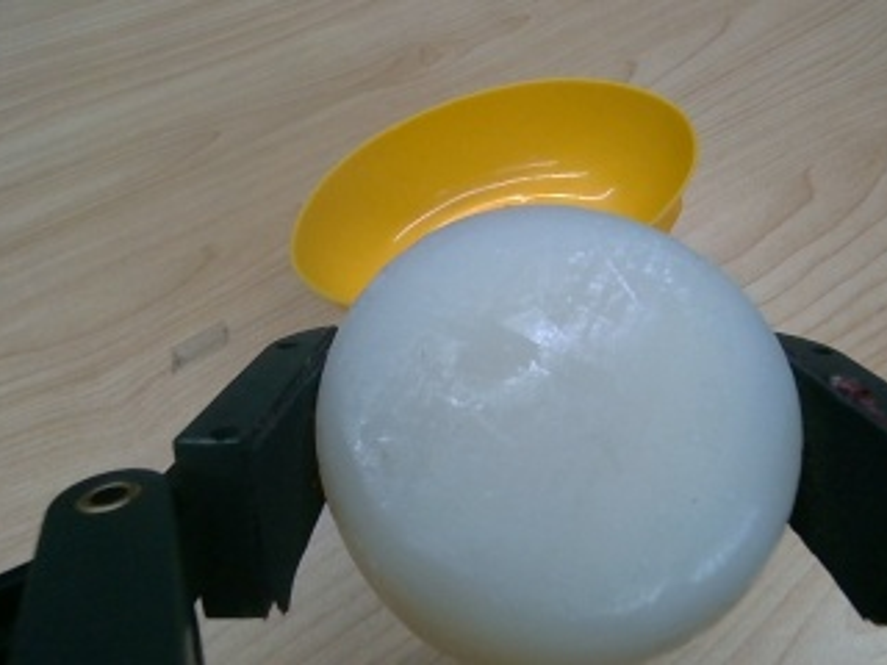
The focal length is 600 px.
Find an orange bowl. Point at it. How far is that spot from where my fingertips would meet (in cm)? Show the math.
Where the fingertips would meet: pixel (536, 372), depth ≈ 11.4 cm
Orange bowl: pixel (508, 159), depth ≈ 20.4 cm
Forward = object depth - fingertip depth = 20.4 - 11.4 = 9.0 cm
Right of the fingertips ≈ -0.2 cm
Down from the fingertips ≈ -6.6 cm
Distance = sqrt(forward^2 + right^2 + down^2) = sqrt(9.0^2 + (-0.2)^2 + (-6.6)^2) = 11.2 cm
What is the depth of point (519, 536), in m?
0.068
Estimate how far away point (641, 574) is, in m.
0.067
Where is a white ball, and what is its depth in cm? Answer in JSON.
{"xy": [561, 439], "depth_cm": 7.1}
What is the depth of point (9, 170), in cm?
25.3
